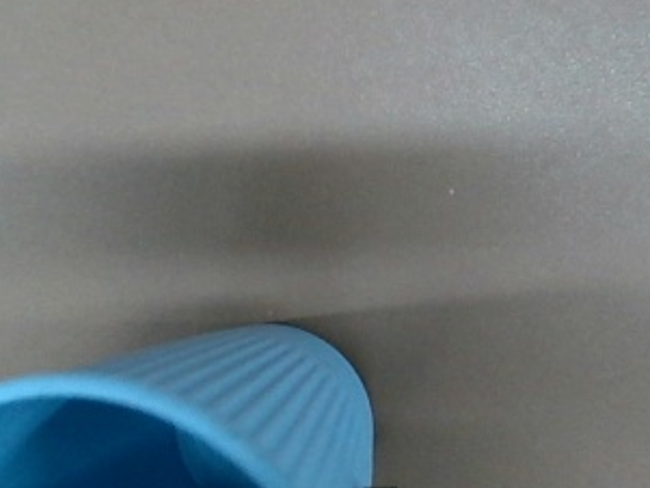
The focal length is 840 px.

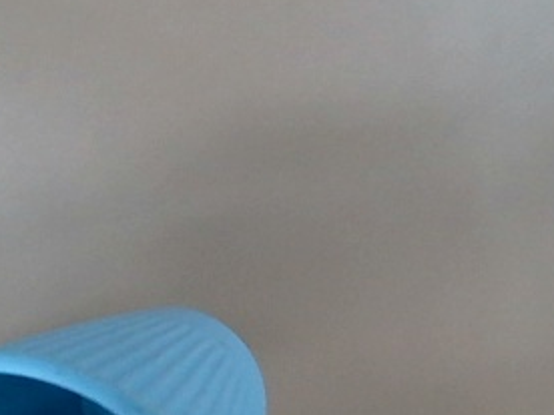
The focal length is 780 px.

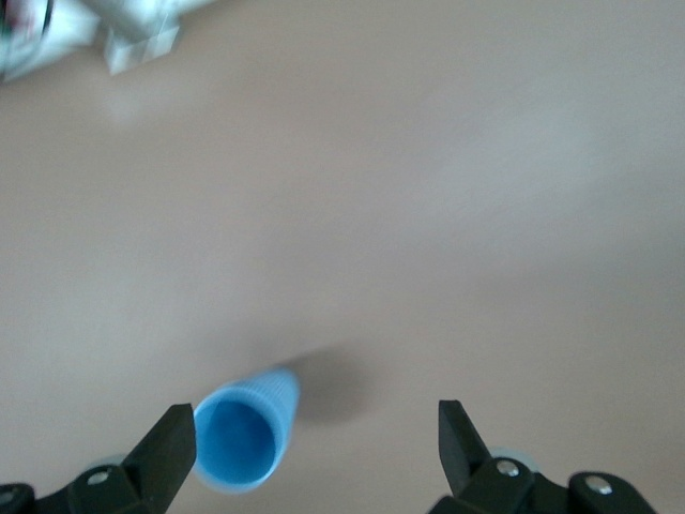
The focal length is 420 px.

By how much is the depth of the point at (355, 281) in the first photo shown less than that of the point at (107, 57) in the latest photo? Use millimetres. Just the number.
250

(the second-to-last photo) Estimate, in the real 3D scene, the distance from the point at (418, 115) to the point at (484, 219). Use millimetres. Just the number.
72

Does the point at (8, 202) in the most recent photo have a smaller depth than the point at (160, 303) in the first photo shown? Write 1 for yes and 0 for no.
0

